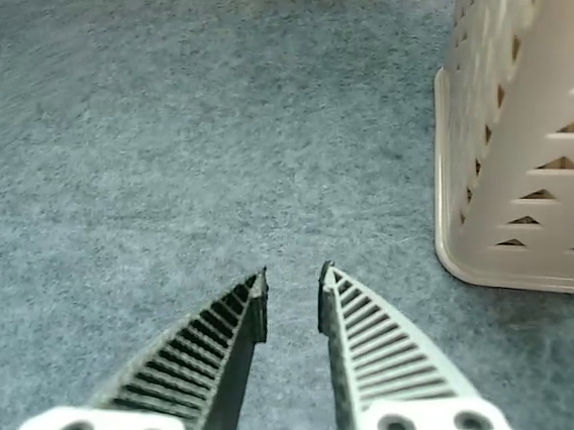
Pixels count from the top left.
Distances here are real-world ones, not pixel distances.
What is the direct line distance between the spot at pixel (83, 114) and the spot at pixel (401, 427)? 28.2 cm
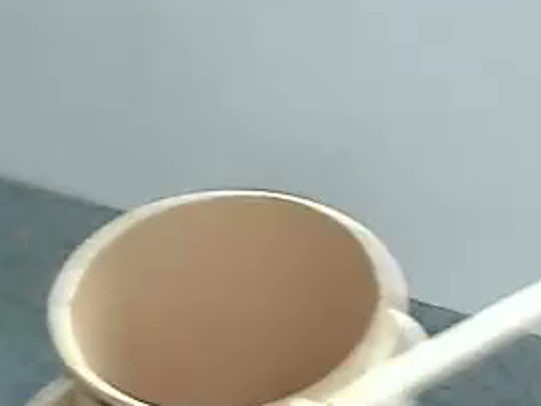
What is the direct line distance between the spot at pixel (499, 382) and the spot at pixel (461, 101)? 13.3 cm
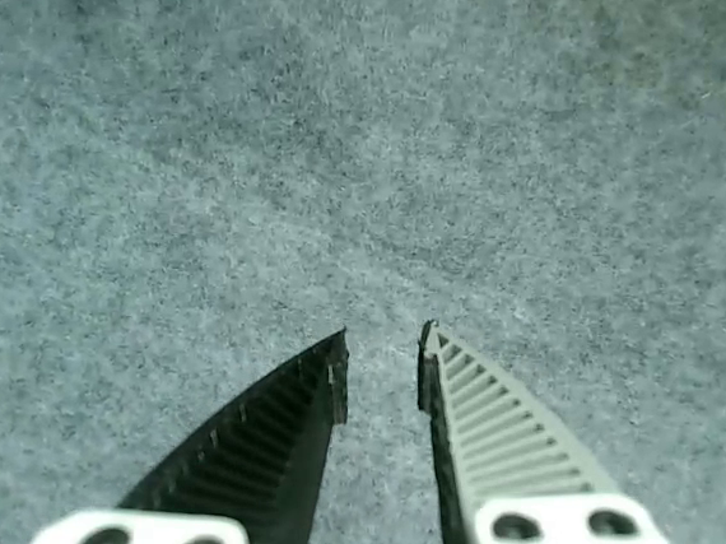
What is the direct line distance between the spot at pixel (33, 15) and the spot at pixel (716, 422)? 23.9 cm
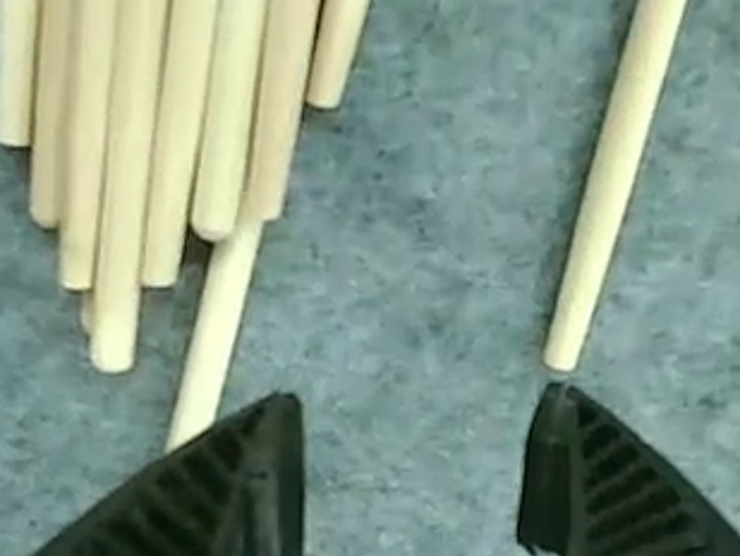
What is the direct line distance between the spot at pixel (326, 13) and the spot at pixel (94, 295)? 4.7 cm
